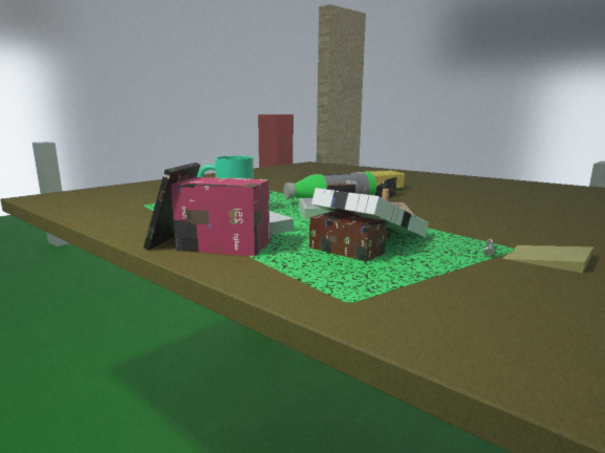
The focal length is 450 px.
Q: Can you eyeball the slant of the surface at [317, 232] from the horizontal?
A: approx. 90°
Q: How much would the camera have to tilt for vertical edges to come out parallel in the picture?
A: approx. 14°
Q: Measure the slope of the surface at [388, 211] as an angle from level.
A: approx. 90°
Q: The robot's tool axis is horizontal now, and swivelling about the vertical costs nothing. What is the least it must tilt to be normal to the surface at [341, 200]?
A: approx. 22°
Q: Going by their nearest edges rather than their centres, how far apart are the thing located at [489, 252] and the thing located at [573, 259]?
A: approx. 1.1 cm
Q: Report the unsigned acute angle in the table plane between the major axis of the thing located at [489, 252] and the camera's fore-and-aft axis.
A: approx. 23°
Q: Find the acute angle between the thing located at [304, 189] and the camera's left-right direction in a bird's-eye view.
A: approx. 21°
